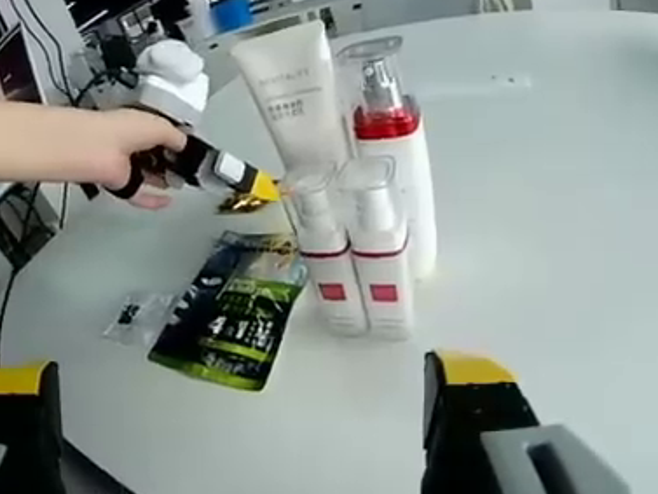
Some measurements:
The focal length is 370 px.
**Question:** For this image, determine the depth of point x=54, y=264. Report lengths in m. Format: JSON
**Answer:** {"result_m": 0.428}

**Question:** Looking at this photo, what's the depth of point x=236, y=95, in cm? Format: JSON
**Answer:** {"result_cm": 81.7}

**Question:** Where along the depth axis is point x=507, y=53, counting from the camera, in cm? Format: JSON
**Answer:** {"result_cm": 56.1}

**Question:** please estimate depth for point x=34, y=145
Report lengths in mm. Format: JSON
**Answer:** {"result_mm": 181}

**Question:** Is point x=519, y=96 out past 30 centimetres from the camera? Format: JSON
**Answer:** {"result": true}

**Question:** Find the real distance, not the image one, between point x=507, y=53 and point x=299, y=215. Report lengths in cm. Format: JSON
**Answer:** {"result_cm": 61.8}

